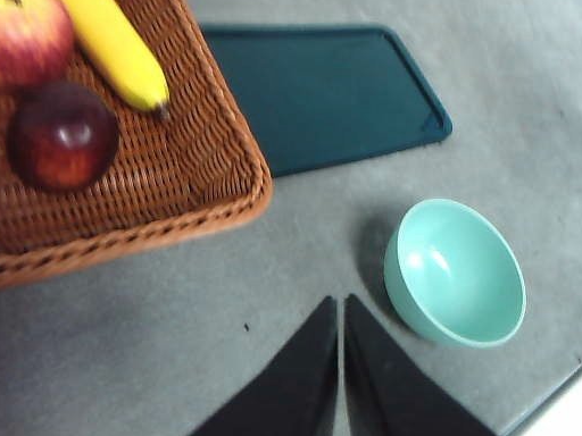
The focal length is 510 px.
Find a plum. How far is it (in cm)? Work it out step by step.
Pixel: (63, 136)
Edge pixels: (19, 175), (104, 103)
Size in pixels = √((104 − 19)² + (175 − 103)²) = 111 px
Real size ≈ 6.3 cm
Distance = focal length × real size ÷ size in pixels = 510 × 6.3 ÷ 111 = 28.9 cm
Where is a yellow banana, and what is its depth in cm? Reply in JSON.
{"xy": [89, 9], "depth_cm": 36.1}
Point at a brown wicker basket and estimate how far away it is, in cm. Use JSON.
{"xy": [208, 170], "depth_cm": 36.6}
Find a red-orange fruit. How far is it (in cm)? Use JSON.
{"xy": [14, 28], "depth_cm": 30.1}
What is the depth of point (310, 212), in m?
0.428
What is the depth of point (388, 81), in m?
0.564
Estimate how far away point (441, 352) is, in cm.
42.2
